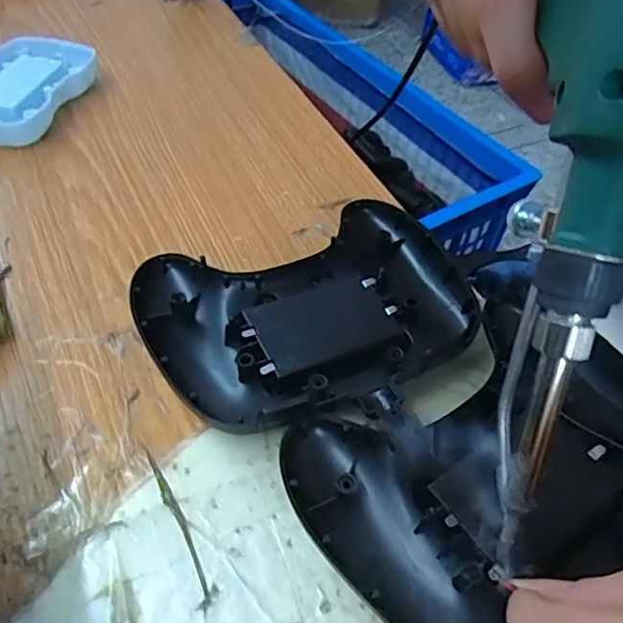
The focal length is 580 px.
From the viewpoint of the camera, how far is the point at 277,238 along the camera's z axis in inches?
10.39

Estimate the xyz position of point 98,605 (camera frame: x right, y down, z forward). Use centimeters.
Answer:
(-5.9, 8.2, 15.9)

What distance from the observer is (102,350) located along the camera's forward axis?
0.715 ft

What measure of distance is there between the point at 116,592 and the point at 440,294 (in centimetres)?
15.7

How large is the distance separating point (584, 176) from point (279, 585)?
0.14m

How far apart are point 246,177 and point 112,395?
0.14m

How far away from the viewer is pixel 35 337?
221 mm

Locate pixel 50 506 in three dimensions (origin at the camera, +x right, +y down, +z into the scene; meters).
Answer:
(-0.081, 0.060, 0.178)

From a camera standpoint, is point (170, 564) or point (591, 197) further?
point (170, 564)

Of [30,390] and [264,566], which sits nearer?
[264,566]

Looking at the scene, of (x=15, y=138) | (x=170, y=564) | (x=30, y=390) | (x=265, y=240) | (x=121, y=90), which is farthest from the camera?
(x=121, y=90)

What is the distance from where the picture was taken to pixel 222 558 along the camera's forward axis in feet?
0.56

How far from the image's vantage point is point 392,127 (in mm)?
1063

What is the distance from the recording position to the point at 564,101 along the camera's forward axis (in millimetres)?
132

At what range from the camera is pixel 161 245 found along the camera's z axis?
0.26m

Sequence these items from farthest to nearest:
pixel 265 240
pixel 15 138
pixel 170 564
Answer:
pixel 15 138
pixel 265 240
pixel 170 564

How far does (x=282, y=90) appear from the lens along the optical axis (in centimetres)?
35.0

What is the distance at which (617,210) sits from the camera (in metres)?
0.13

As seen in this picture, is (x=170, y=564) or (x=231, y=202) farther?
(x=231, y=202)

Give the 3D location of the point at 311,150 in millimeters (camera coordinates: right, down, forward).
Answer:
(0, -88, 314)

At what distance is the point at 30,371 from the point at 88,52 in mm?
214

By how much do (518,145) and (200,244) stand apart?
5.565 feet
